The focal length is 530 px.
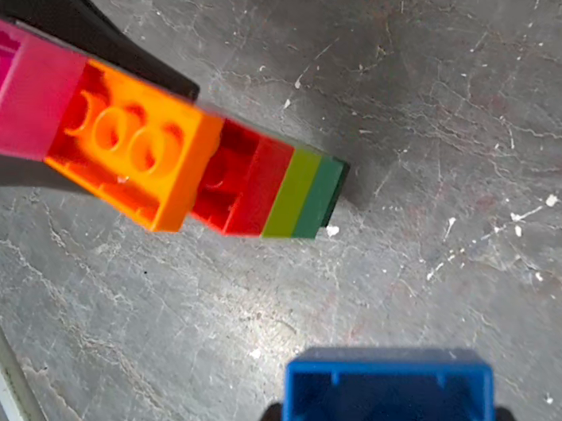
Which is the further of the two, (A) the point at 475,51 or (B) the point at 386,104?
(B) the point at 386,104

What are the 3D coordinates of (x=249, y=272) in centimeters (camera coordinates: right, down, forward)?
(-1.4, 3.0, 31.6)

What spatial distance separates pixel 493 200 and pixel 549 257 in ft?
0.12

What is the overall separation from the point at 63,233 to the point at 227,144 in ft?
0.82

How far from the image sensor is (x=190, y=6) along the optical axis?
0.37 meters

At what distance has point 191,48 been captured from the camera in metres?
0.36

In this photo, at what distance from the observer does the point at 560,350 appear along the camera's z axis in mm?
226

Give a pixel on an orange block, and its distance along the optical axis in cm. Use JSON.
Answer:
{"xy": [141, 152], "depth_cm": 16.5}

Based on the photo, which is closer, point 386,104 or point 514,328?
point 514,328

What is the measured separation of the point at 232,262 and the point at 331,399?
23.3 cm

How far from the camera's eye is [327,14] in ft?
1.02

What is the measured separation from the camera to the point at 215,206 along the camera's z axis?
0.585 feet

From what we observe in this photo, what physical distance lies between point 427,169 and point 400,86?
0.153 feet

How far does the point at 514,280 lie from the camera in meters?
0.24

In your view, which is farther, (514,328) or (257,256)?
(257,256)

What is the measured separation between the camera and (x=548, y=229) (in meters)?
0.23

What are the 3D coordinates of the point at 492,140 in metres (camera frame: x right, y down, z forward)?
(0.105, -0.032, 0.250)

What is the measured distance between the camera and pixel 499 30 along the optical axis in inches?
9.98
